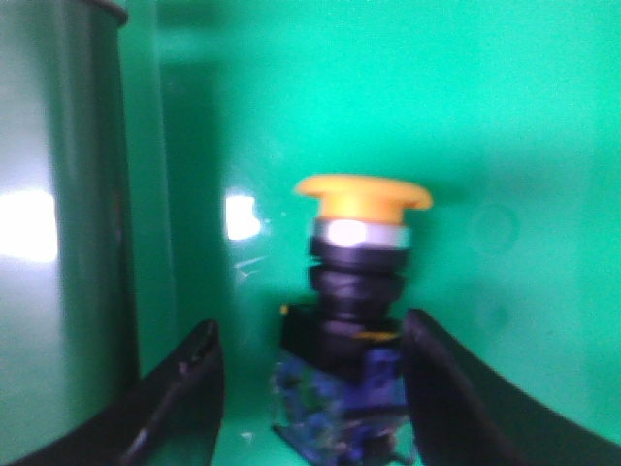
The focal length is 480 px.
Pixel <228, 294> vs pixel <24, 148>, which is nearer the lens?
(A) pixel <228, 294>
(B) pixel <24, 148>
Answer: B
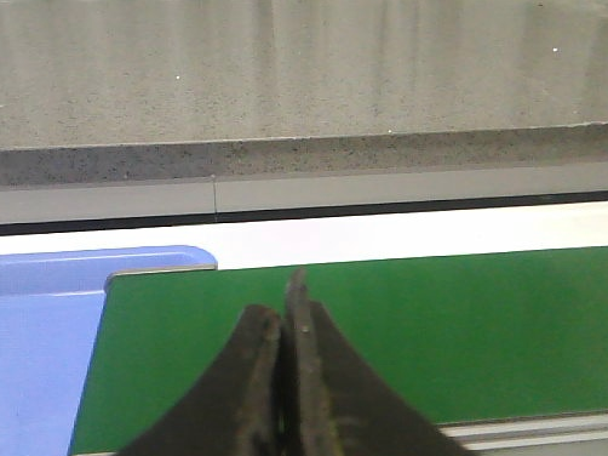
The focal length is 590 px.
Pixel <13, 125> vs pixel <42, 399>, which is nearer the lens?
(A) pixel <13, 125>
(B) pixel <42, 399>
Answer: B
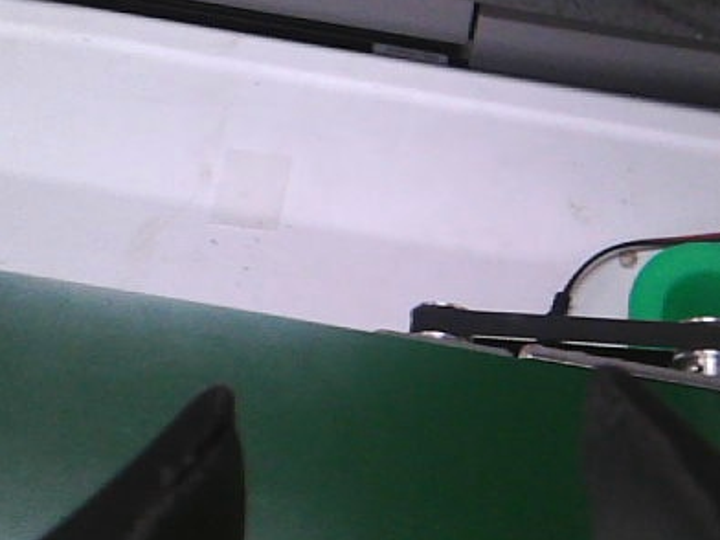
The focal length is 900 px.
Pixel <50, 513> vs pixel <416, 254>, which is nearer the lens?
(A) pixel <50, 513>
(B) pixel <416, 254>
Answer: A
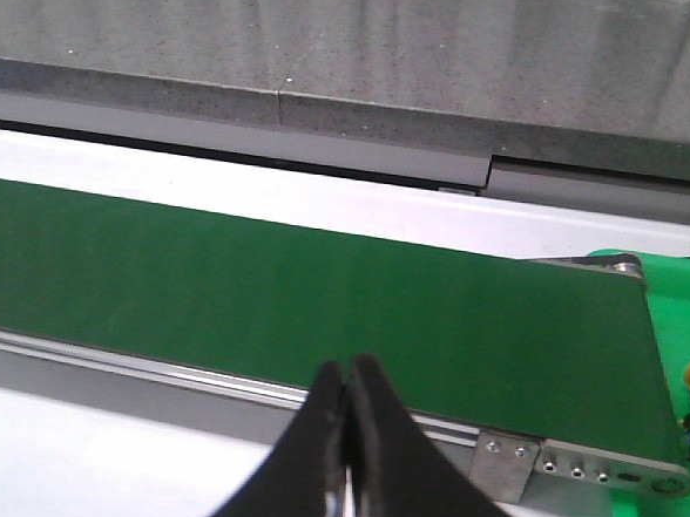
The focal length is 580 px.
Pixel <202, 333> vs pixel <499, 242>, which is nearer the lens?
(A) pixel <202, 333>
(B) pixel <499, 242>
Answer: A
